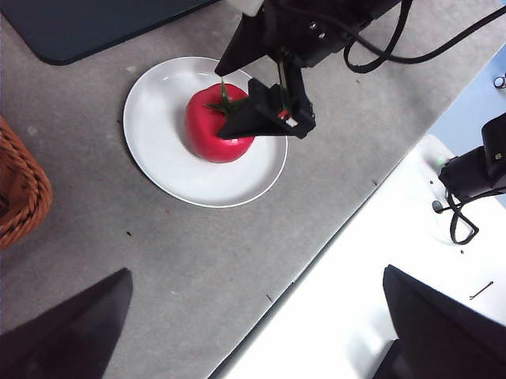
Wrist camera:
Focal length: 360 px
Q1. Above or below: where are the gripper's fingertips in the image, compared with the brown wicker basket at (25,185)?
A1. below

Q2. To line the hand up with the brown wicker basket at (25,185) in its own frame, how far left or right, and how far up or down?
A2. left: 0.182 m, down: 0.024 m

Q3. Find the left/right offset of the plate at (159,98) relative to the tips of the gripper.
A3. left: 0.114 m

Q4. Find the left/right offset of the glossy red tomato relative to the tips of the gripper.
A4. left: 0.056 m

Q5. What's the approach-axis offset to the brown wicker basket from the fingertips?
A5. 0.158 m

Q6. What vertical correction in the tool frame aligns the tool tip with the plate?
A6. up: 0.026 m

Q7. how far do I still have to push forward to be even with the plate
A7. 0.313 m

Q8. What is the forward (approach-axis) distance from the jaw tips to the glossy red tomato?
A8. 0.257 m

